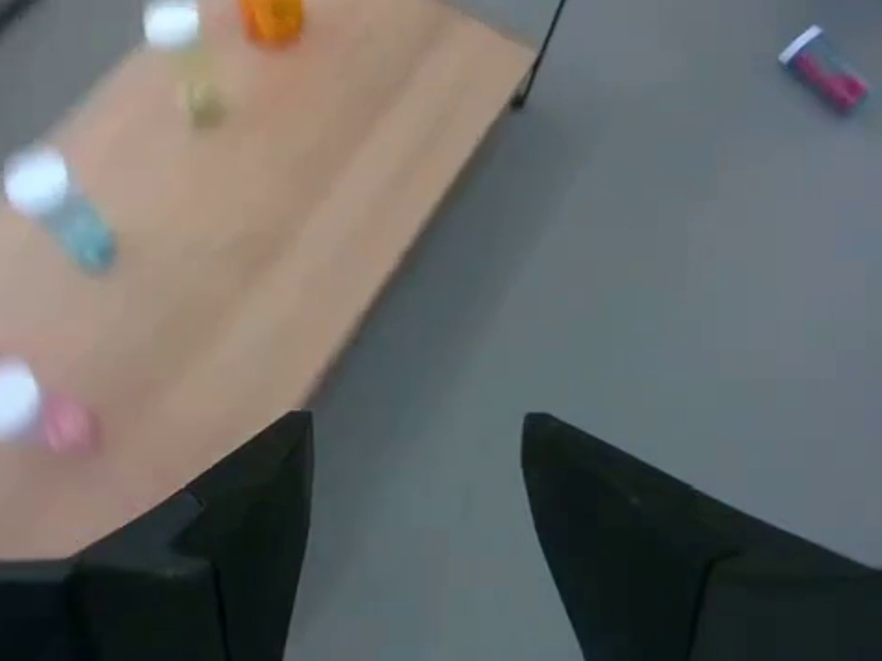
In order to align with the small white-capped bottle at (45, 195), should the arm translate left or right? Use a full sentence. Relative to the end effector, the small white-capped bottle at (45, 195) falls on the left.
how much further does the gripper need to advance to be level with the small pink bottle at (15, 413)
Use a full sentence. For the fingertips to be even with the small pink bottle at (15, 413), the arm must advance 0.094 metres.
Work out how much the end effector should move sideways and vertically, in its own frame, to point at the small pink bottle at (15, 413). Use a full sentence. To center the small pink bottle at (15, 413) on the tool axis, the gripper moves 0.135 metres to the left and 0.044 metres down.
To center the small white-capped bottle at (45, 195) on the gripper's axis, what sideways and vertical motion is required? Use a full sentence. The sideways and vertical offset from the gripper's axis to the small white-capped bottle at (45, 195) is 0.143 metres to the left and 0.025 metres up.
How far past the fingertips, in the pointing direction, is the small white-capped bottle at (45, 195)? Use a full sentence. Measured along the approach axis, the fingertips are short of the small white-capped bottle at (45, 195) by 0.154 metres.
